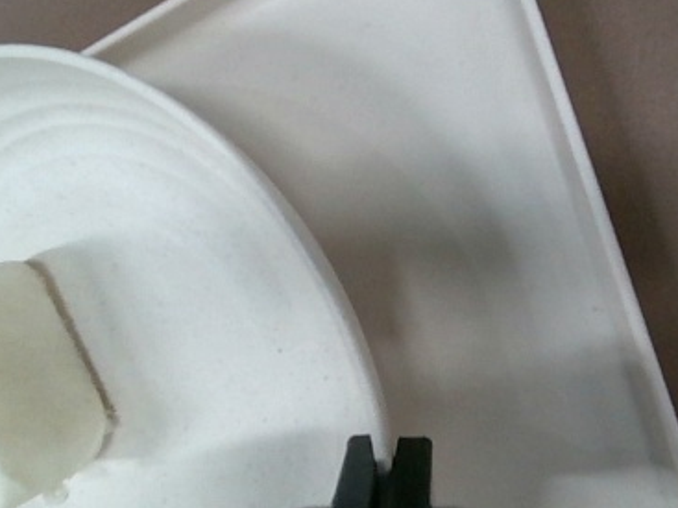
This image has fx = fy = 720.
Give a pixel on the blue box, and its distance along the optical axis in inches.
not in the image
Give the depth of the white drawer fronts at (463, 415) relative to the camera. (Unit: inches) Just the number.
not in the image
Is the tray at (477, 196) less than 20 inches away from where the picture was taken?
yes
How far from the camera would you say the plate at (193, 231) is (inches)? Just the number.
7.0
